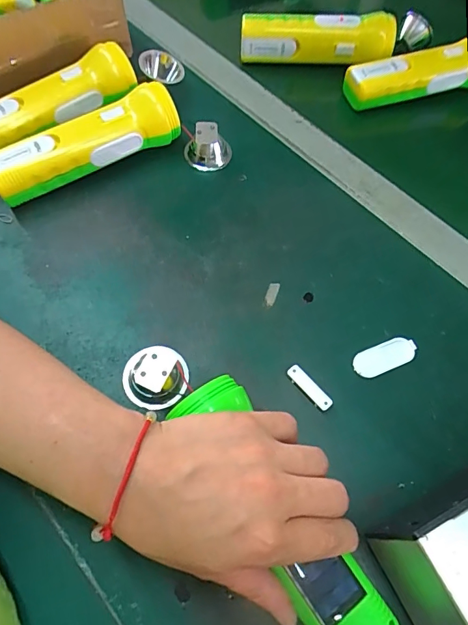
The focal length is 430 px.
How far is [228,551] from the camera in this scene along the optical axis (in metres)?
0.197

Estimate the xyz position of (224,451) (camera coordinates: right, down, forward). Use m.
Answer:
(-0.005, 0.071, 0.220)

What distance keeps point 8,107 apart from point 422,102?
17.08 inches

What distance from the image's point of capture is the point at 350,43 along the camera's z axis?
484 millimetres

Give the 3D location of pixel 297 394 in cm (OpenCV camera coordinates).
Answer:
(4.6, 5.9, 30.8)

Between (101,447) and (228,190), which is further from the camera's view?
(228,190)

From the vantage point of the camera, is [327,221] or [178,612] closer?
[178,612]

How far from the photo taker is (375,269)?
36.0 centimetres

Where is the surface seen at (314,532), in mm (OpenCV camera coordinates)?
(40, 109, 215)

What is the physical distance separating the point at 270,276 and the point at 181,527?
0.209m

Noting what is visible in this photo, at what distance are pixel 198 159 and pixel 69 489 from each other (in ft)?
1.010

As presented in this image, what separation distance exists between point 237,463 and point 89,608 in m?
0.130

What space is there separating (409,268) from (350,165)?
127 mm

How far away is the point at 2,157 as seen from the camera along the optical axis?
354 mm

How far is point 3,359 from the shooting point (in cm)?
23.2

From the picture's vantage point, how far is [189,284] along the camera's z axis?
347 millimetres

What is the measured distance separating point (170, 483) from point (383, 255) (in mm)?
264

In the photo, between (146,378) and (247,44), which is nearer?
(146,378)

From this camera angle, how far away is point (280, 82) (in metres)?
0.515

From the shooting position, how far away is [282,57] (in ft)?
1.619

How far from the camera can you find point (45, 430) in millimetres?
210

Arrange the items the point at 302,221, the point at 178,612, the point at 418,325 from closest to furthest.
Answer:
the point at 178,612 < the point at 418,325 < the point at 302,221

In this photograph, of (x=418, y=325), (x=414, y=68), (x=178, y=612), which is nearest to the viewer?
(x=178, y=612)
